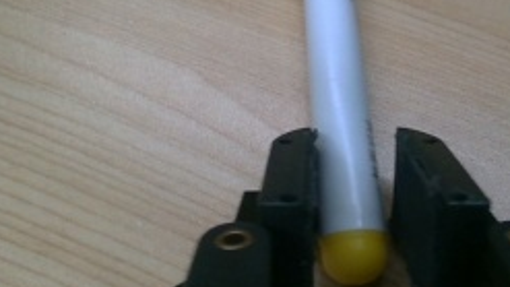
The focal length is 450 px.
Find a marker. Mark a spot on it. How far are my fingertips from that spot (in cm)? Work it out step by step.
Where the fingertips would meet: at (352, 168), depth ≈ 11.2 cm
Marker: at (341, 93), depth ≈ 9.7 cm
Forward = object depth − fingertip depth = 9.7 − 11.2 = -1.5 cm
Right of the fingertips ≈ -0.4 cm
Down from the fingertips ≈ -1.7 cm
Total distance = √(forward² + right² + down²) = √((-1.5)² + (-0.4)² + (-1.7)²) = 2.3 cm
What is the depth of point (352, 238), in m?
0.084
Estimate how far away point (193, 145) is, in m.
0.118
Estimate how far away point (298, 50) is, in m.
0.131
